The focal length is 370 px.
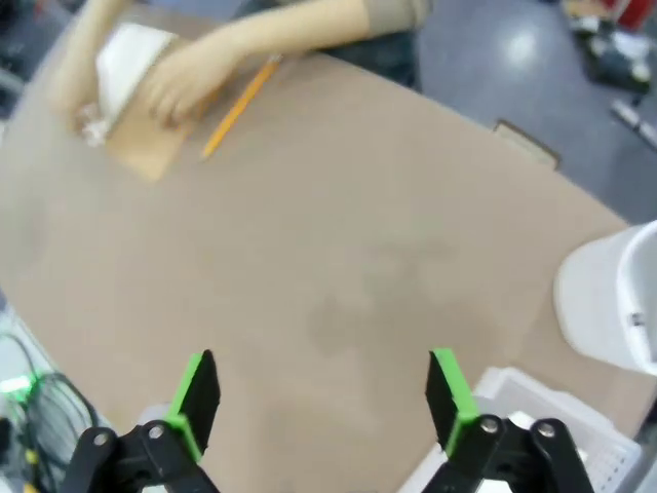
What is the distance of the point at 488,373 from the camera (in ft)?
1.198

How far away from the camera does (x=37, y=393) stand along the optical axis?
0.610 metres

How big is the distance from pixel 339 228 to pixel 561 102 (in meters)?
1.383

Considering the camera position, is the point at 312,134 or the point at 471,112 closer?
the point at 312,134

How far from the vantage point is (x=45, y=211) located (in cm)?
48.9

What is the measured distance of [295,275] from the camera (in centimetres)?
41.3

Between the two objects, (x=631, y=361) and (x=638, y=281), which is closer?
(x=631, y=361)

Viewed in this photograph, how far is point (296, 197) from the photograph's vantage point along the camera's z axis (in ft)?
1.383

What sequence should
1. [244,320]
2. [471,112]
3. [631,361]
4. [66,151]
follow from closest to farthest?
[631,361] < [244,320] < [66,151] < [471,112]

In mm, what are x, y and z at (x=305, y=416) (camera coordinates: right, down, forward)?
(-27, 180, 396)

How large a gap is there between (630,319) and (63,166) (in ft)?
2.487

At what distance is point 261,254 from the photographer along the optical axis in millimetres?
422

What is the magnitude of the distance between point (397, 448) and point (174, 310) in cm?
31.2

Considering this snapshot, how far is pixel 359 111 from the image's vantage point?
421mm

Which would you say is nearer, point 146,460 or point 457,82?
point 146,460

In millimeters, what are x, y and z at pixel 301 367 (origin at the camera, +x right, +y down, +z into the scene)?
(-31, 122, 402)

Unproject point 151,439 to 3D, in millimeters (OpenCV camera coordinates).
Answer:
(-47, 48, 83)

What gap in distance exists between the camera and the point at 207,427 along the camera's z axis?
0.117 m

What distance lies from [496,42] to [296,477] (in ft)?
5.445

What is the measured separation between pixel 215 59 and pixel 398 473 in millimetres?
522

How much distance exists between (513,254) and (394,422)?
226 millimetres

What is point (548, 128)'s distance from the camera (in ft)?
4.038

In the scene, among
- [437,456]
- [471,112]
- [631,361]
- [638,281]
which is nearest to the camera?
[631,361]
